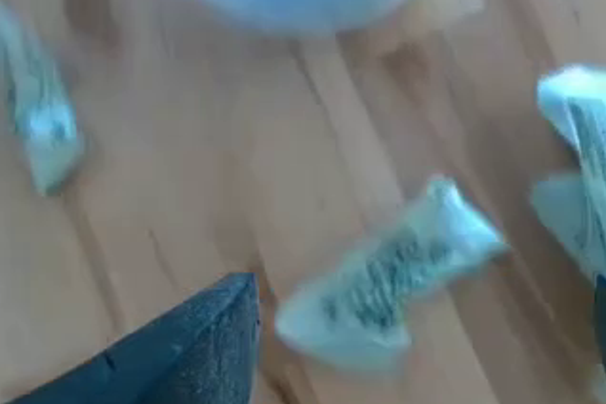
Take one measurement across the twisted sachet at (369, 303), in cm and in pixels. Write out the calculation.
True size: about 5.8 cm
Edges: (316, 357), (469, 203)
Apparent size = sqrt((469 - 316)^2 + (357 - 203)^2) = 217 px
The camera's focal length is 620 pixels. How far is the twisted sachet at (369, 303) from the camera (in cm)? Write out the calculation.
Depth = focal length * true size / apparent size = 620 * 5.8 / 217 = 16.6 cm
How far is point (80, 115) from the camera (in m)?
0.189
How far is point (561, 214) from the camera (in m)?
0.160
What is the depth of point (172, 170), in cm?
18.2
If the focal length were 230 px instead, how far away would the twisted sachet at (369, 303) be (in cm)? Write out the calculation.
Depth = focal length * true size / apparent size = 230 * 5.8 / 217 = 6.1 cm
